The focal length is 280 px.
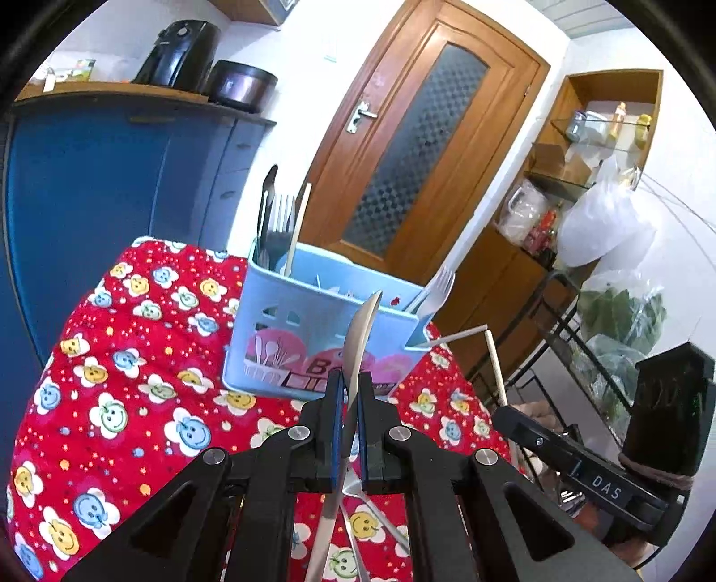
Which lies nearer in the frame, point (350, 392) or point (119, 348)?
point (350, 392)

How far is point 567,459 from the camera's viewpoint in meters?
0.099

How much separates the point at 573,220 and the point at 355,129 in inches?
40.97

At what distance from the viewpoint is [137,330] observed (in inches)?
9.18

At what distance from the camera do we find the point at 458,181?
1.264 m

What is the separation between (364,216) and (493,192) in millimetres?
728

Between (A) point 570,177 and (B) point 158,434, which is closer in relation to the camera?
(B) point 158,434

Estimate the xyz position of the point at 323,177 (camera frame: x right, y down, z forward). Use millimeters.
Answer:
(-146, -645, 1278)

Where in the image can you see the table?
[112, 358]

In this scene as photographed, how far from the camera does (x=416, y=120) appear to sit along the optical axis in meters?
1.114

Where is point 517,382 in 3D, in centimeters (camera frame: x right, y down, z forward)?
(47.1, 21.7, 67.0)

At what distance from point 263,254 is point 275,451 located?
18.3 centimetres

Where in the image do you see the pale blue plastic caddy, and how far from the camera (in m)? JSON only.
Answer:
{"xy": [309, 331], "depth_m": 0.216}

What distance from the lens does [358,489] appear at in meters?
0.214

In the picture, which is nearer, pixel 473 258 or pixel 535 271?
pixel 535 271

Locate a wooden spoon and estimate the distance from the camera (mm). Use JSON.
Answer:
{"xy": [360, 331], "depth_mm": 122}

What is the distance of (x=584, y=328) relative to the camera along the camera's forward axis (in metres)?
0.424

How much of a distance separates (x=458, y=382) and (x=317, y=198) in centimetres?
118.4

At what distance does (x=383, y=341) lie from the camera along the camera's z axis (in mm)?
240

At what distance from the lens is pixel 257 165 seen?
4.050ft
